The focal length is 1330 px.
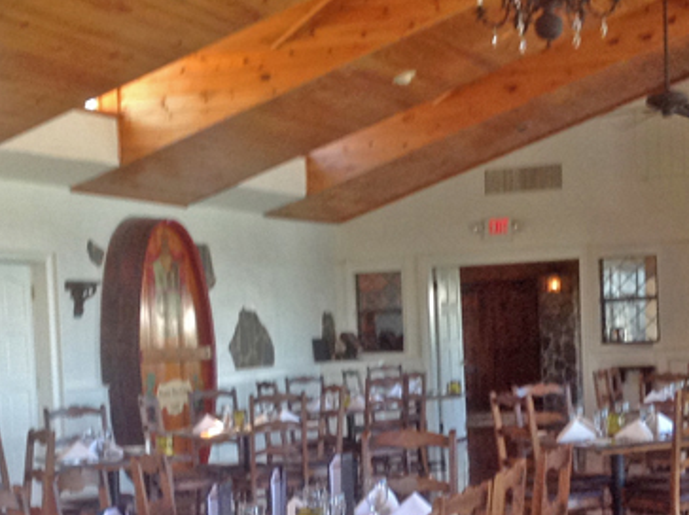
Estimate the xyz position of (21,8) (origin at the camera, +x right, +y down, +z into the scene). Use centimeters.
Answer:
(-166, -127, 700)

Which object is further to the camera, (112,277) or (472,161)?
(472,161)

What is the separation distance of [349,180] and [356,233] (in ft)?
6.14

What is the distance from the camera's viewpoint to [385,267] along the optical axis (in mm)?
15853

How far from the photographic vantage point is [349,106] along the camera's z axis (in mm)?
11462

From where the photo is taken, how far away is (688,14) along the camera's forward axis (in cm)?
1251

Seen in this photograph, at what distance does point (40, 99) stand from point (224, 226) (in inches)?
193

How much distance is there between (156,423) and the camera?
9.79 m

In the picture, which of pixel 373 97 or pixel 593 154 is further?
pixel 593 154

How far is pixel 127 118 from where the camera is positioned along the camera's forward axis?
34.5ft

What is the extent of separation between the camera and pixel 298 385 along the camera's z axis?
47.9ft

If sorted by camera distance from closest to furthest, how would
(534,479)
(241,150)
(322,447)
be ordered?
(534,479), (322,447), (241,150)

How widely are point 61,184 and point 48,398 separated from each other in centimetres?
171

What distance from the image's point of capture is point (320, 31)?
32.5ft

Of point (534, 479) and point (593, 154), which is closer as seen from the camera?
point (534, 479)

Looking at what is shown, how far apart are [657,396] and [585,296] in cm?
608

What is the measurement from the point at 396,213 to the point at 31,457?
30.1 feet

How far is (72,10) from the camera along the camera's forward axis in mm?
7336

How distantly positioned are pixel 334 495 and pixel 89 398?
270 inches

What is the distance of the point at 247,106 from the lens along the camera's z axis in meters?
10.0

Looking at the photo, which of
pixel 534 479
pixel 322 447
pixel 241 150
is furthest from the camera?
pixel 241 150

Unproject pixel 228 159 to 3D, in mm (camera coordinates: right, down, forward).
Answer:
(-993, -820, 11474)

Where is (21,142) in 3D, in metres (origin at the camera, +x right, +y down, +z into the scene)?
(-2.24, -0.79, 9.35)
